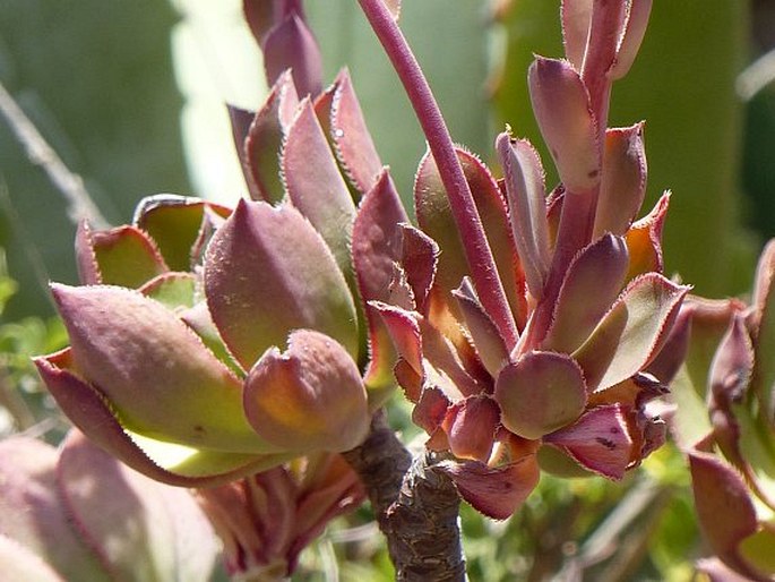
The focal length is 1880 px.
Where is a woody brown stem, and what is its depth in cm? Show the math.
Pixel: (410, 507)
Edge pixels: (373, 419), (448, 580)
Size in pixels = √((448 − 373)² + (580 − 419)²) = 178 px
True size ≈ 3.5 cm
Depth = focal length × true size ÷ size in pixels = 1880 × 3.5 ÷ 178 = 37.0 cm
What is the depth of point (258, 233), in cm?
35.6
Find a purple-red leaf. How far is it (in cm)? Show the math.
Pixel: (377, 270)
Edge pixels: (377, 387), (386, 170)
Size in pixels = √((386 − 377)² + (387 − 170)²) = 217 px
True size ≈ 4.2 cm
Depth = focal length × true size ÷ size in pixels = 1880 × 4.2 ÷ 217 = 36.4 cm
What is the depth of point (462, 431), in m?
0.327
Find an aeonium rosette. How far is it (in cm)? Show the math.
Pixel: (240, 306)
Edge pixels: (121, 459), (369, 139)
Size in pixels = √((369 − 121)² + (459 − 139)²) = 405 px
True size ≈ 7.9 cm
Depth = focal length × true size ÷ size in pixels = 1880 × 7.9 ÷ 405 = 36.7 cm
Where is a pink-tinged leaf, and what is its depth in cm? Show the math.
Pixel: (138, 447)
Edge pixels: (36, 364), (253, 472)
Size in pixels = √((253 − 36)² + (472 − 364)²) = 242 px
True size ≈ 4.7 cm
Depth = focal length × true size ÷ size in pixels = 1880 × 4.7 ÷ 242 = 36.5 cm
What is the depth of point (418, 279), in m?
0.338
